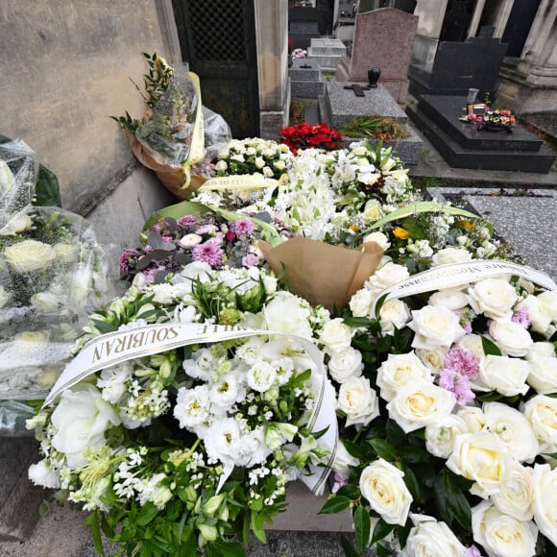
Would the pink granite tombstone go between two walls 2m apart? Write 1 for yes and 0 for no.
1
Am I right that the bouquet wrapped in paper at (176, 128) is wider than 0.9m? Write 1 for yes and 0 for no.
0
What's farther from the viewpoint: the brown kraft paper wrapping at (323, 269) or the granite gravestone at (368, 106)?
the granite gravestone
